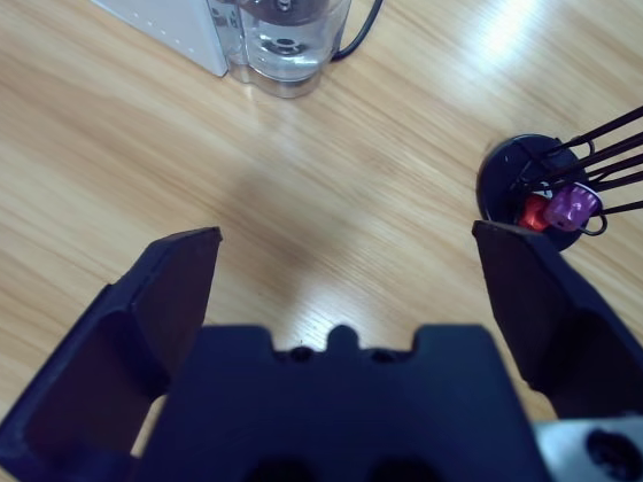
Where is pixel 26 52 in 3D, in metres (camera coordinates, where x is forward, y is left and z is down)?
(0.274, 0.231, -0.148)

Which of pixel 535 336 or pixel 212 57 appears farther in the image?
pixel 212 57

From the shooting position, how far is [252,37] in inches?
8.93

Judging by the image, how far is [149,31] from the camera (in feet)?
0.904

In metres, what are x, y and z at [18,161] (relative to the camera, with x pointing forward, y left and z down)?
(0.266, 0.227, -0.060)

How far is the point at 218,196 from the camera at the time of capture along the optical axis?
0.911 feet

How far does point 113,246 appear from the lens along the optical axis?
267mm

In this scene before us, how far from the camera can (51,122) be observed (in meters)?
0.271

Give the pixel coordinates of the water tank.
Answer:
[287,23]

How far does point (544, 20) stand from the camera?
324 millimetres

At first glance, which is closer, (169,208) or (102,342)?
(102,342)

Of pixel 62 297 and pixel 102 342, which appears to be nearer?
pixel 102 342

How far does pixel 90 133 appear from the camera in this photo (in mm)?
273

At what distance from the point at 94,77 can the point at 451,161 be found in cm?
30.1

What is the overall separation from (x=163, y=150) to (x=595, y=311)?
290 mm

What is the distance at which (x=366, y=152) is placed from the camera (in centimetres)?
29.3

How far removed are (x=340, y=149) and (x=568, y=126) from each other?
0.741 feet

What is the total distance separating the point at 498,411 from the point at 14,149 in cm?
35.1
